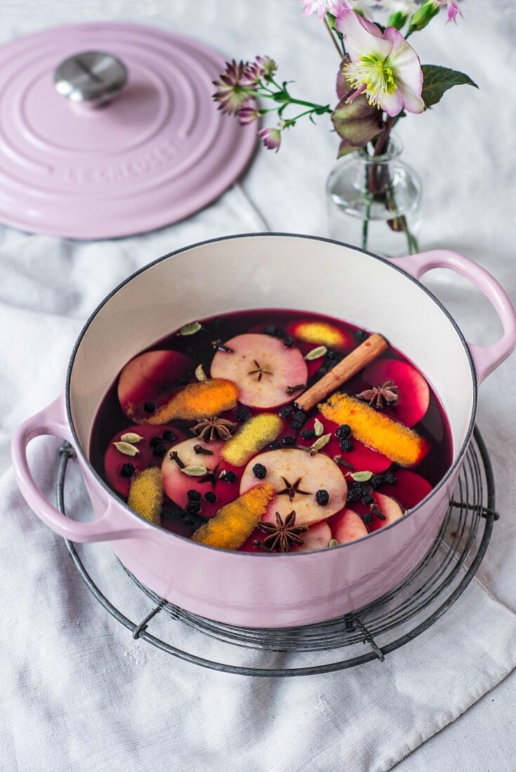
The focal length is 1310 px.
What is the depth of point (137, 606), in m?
0.808
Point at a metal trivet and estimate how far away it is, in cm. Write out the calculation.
Position in the image: (347, 629)
Opposite edges: (133, 635), (483, 555)
Size in the image = sqrt((483 - 133)**2 + (635 - 555)**2) = 359 px
Actual size ~ 21.6 cm
Distance = focal length * actual size / size in the image = 1310 * 21.6 / 359 = 78.8 cm
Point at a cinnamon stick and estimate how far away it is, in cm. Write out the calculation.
Position in the image: (343, 371)
Opposite edges: (298, 408), (384, 338)
Size in the image = sqrt((384 - 298)**2 + (408 - 338)**2) = 111 px
Actual size ~ 7.1 cm
Distance = focal length * actual size / size in the image = 1310 * 7.1 / 111 = 83.8 cm
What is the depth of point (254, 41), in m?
1.103
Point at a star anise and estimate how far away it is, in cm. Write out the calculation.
Position in the image: (281, 533)
Opposite edges: (256, 546), (305, 526)
Size in the image = sqrt((305 - 256)**2 + (546 - 526)**2) = 53 px
Actual size ~ 3.0 cm
Distance = focal length * actual size / size in the image = 1310 * 3.0 / 53 = 74.2 cm
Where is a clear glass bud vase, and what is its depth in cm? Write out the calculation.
Position in the image: (375, 202)
Opposite edges: (360, 149), (389, 256)
Size in the image = sqrt((389 - 360)**2 + (256 - 149)**2) = 111 px
Actual size ~ 8.1 cm
Distance = focal length * actual size / size in the image = 1310 * 8.1 / 111 = 95.6 cm
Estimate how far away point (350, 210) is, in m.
0.961
